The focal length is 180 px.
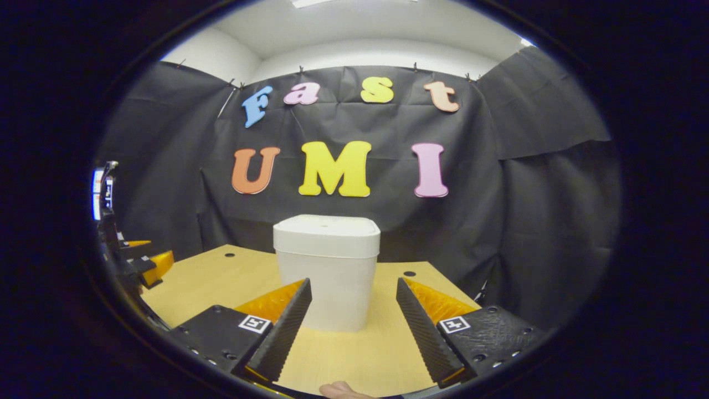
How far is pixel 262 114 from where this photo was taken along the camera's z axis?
0.54m

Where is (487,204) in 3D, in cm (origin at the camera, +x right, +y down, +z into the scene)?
(42.8, -0.5, 46.9)

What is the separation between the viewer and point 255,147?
1.750 ft

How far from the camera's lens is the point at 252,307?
7.9 centimetres

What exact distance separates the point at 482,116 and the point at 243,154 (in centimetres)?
90.7

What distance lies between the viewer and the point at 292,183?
523 mm

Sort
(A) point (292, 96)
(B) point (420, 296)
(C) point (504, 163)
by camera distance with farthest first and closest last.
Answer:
(A) point (292, 96), (C) point (504, 163), (B) point (420, 296)

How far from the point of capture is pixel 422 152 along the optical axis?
497 millimetres

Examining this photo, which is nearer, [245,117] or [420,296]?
[420,296]

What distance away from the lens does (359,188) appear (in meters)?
0.51

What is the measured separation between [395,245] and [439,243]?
0.457 ft

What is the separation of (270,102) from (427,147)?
63.1 centimetres

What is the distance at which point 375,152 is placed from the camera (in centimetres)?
50.9

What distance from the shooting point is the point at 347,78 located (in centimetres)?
51.6

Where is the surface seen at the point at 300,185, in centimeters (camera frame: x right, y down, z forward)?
(-17.5, -7.0, 52.2)

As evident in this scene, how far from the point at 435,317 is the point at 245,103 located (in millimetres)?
936

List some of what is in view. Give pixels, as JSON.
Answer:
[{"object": "bin", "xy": [327, 271]}]
